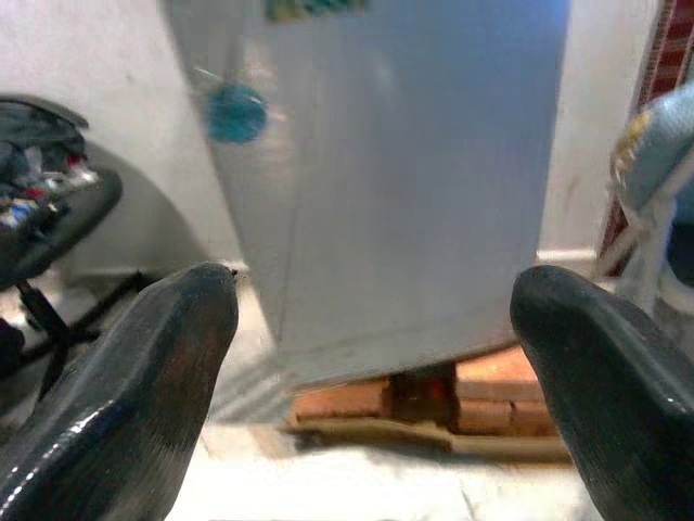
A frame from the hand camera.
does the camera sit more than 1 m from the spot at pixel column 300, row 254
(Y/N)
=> N
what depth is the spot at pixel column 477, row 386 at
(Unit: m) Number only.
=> 0.796
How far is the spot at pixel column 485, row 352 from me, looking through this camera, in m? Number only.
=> 0.834
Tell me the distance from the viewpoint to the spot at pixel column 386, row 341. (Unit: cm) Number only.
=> 81.1
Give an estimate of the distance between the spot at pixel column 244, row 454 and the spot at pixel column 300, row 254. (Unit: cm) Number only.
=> 50.7
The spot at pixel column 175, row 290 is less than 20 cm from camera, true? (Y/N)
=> Y
